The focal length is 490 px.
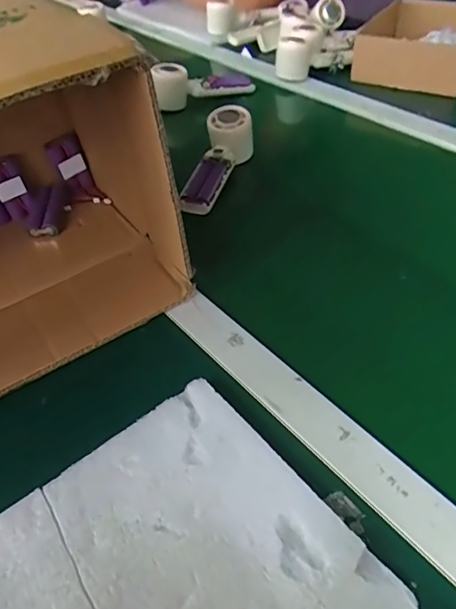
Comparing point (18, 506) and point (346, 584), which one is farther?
point (18, 506)

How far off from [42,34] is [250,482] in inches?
15.24

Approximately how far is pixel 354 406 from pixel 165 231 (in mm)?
278

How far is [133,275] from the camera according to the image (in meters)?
0.507

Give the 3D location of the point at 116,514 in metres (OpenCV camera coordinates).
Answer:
(-0.073, 0.138, 0.321)

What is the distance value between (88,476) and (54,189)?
0.364 meters

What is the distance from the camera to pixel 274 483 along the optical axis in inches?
12.89

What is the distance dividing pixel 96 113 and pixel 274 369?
0.345 metres

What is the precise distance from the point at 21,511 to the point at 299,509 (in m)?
0.186

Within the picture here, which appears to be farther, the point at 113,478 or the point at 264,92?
the point at 264,92

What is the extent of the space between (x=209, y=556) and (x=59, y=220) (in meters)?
0.399

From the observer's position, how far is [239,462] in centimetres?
34.0

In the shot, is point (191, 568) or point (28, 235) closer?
point (191, 568)

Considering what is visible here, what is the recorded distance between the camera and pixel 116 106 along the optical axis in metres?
0.506

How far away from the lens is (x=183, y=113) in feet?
2.570

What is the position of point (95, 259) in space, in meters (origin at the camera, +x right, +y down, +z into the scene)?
(-0.139, -0.047, 0.514)

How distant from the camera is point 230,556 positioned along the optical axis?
0.986ft

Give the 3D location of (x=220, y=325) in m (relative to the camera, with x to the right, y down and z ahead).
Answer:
(-0.007, 0.019, 0.443)

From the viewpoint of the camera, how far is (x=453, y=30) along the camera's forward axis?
823 millimetres

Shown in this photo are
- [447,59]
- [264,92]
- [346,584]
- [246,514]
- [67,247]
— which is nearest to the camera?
[346,584]

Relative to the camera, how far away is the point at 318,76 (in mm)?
824

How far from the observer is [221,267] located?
54.6 cm

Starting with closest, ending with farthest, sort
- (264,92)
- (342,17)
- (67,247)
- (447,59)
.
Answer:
(67,247) < (447,59) < (264,92) < (342,17)
